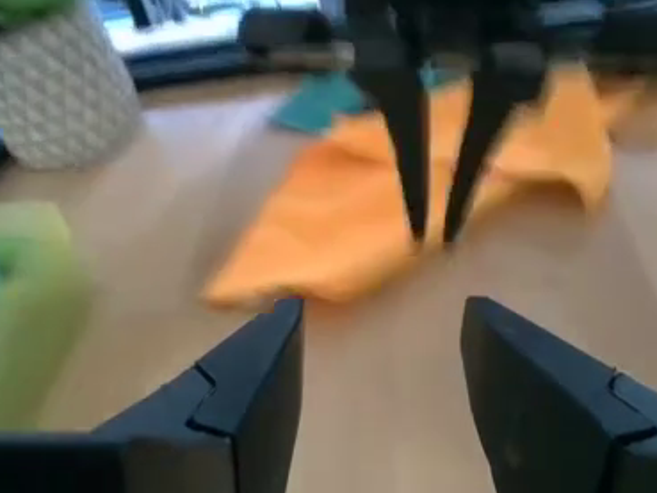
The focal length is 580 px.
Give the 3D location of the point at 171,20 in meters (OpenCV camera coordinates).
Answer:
(-0.613, -0.885, 2.225)

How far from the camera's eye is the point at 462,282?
0.34 m

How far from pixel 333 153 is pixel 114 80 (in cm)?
23.6

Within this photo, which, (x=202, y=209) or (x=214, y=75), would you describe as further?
(x=214, y=75)

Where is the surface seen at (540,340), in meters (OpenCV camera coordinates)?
(0.030, 0.013, 0.082)

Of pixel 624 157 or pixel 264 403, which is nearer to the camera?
pixel 264 403

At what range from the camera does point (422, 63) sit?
0.798 ft

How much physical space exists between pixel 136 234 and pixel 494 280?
0.27m

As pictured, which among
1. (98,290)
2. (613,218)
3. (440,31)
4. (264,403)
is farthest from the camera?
(98,290)

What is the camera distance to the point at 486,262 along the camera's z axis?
353 mm

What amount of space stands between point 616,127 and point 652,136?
2.6 cm

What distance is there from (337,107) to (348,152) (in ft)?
0.28

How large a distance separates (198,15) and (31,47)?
7.007 ft

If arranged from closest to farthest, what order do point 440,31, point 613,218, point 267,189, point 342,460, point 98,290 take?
point 440,31
point 342,460
point 613,218
point 98,290
point 267,189

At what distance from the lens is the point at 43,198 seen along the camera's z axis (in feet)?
1.66

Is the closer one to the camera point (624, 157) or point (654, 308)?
point (654, 308)

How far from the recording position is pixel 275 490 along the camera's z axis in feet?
0.22

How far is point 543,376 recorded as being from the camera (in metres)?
0.07

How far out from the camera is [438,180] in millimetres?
398

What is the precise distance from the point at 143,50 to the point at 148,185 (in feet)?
0.79

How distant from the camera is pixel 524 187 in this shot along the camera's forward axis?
0.39 meters

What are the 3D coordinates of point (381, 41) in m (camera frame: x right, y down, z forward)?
(0.022, -0.084, 0.232)

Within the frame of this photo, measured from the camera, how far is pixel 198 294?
0.38 meters
